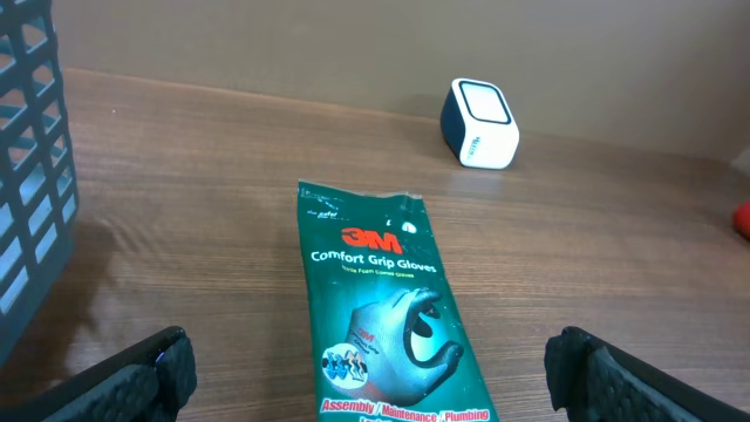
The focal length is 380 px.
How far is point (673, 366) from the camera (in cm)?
34.3
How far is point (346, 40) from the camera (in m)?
0.559
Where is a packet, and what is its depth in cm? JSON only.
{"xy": [396, 367], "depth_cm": 25.0}
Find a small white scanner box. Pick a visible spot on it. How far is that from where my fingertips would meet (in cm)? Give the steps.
Where the fingertips would meet: pixel (371, 346), depth: about 9.5 cm
Small white scanner box: pixel (477, 123), depth: about 52.4 cm
Forward = object depth - fingertip depth = 52.4 - 9.5 = 42.9 cm
Right of the fingertips: about 14.1 cm
Down from the fingertips: about -15.6 cm
Total distance = sqrt(forward^2 + right^2 + down^2) = sqrt(42.9^2 + 14.1^2 + (-15.6)^2) = 47.8 cm
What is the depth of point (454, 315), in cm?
30.3
